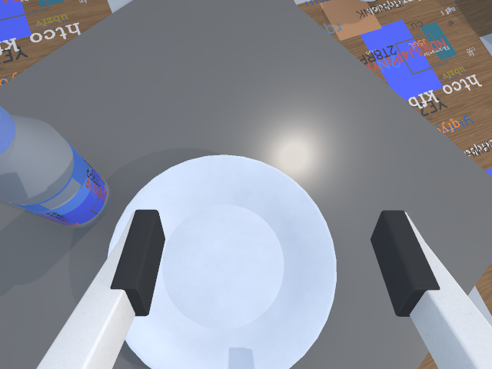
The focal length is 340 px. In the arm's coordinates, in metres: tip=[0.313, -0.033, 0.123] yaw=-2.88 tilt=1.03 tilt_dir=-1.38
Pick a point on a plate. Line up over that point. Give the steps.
Plate: at (233, 267)
Spot straight below the gripper: (236, 254)
Gap right in the image ≈ -0.002 m
Gap up in the image ≈ -0.011 m
Image right, in the arm's axes = (cos(yaw), sin(yaw)) = (cos(-2.88), sin(-2.88)) = (-0.966, -0.259)
Image up, in the arm's axes = (-sin(yaw), cos(yaw)) = (0.259, -0.966)
Move = gap right × image right + gap up × image up = -0.002 × (-0.966, -0.259) + (-0.011) × (0.259, -0.966) = (-0.001, 0.011) m
Target = tip + move = (0.313, -0.033) + (-0.001, 0.011) = (0.312, -0.022) m
Distance to move = √((-0.001)² + 0.011²) = 0.011 m
Already lined up (within 0.02 m)? 0.011 < 0.02, so yes
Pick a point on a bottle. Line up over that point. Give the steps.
Bottle: at (48, 174)
Spot straight below the gripper: (236, 254)
Gap right in the image ≈ -0.116 m
Gap up in the image ≈ 0.035 m
Image right, in the arm's axes = (cos(yaw), sin(yaw)) = (cos(-2.88), sin(-2.88)) = (-0.966, -0.259)
Image up, in the arm's axes = (-sin(yaw), cos(yaw)) = (0.259, -0.966)
Move = gap right × image right + gap up × image up = -0.116 × (-0.966, -0.259) + 0.035 × (0.259, -0.966) = (0.121, -0.004) m
Target = tip + move = (0.313, -0.033) + (0.121, -0.004) = (0.434, -0.037) m
Distance to move = √(0.121² + (-0.004)²) = 0.121 m
Already lined up (within 0.02 m)? 0.121 ≥ 0.02, so no
